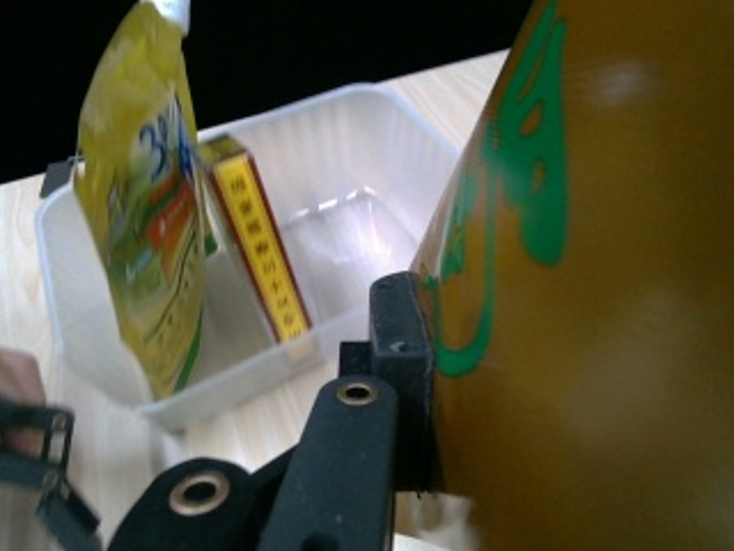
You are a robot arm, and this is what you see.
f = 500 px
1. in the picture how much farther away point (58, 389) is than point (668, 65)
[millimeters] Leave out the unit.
276
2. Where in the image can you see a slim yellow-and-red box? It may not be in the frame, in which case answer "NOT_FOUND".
(258, 237)
